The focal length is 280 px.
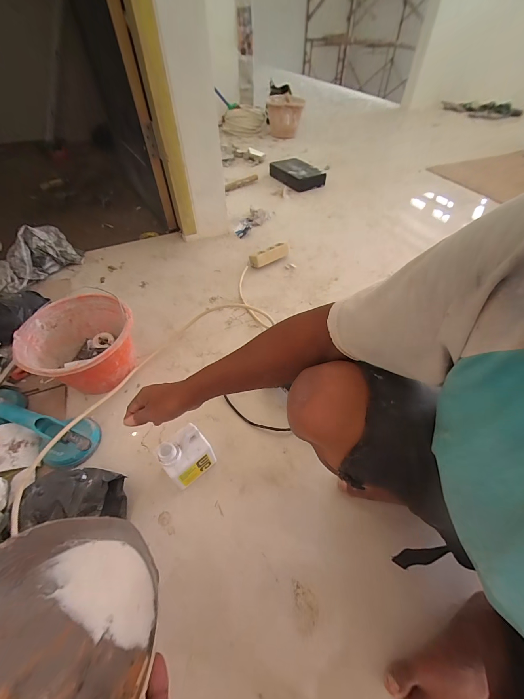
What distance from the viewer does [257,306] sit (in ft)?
3.238

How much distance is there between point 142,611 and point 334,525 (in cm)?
40.7

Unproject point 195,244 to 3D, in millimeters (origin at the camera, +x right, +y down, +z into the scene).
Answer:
(-293, -464, 1302)

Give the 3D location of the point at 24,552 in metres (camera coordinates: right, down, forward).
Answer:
(-0.239, 0.205, 0.288)

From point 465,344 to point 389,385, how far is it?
118 mm

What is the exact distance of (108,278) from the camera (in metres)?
1.145

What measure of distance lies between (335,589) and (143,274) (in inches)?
45.42

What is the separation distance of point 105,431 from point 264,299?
2.053 ft

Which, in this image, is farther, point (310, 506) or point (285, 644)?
point (310, 506)

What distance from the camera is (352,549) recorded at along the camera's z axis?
0.531m

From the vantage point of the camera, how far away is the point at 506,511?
0.697 feet

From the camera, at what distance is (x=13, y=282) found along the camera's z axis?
40.64 inches

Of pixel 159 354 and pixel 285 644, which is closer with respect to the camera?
pixel 285 644

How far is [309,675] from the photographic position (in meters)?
0.415

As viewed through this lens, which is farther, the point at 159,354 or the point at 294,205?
the point at 294,205

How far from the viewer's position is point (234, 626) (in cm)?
45.1

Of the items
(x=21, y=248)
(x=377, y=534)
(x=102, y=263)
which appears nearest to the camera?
(x=377, y=534)

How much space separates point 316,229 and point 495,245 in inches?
51.47

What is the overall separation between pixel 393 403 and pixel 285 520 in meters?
0.404

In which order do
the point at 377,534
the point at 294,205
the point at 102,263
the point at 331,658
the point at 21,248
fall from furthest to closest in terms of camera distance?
the point at 294,205
the point at 102,263
the point at 21,248
the point at 377,534
the point at 331,658

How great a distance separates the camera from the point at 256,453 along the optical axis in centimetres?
64.8

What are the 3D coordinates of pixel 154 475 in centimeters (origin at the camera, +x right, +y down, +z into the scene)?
(-23.2, 27.5, 61.6)

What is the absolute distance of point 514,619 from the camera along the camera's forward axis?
0.729 ft
